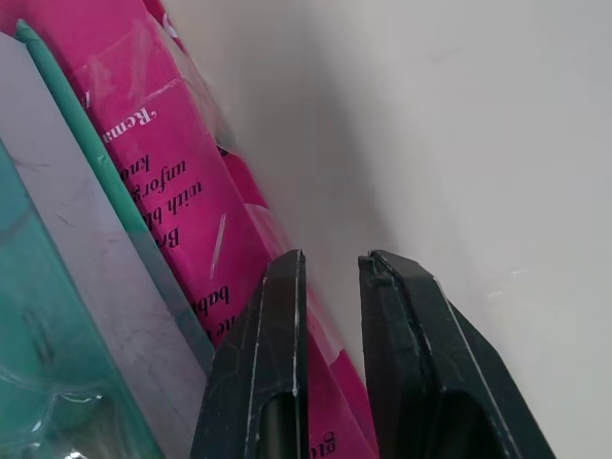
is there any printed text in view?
yes, there's some printed text in the photo.
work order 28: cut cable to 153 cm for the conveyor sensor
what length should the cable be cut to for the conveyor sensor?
the cable should be cut to 153 cm.
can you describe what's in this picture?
a black two-fingered gripper is over a shiny pink and teal plastic-looking package with dark printing, lying on a plain pale surface.
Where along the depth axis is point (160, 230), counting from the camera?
About 4.1 inches.
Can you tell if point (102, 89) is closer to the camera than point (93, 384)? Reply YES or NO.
NO.
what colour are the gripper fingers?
black
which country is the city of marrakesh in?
morocco
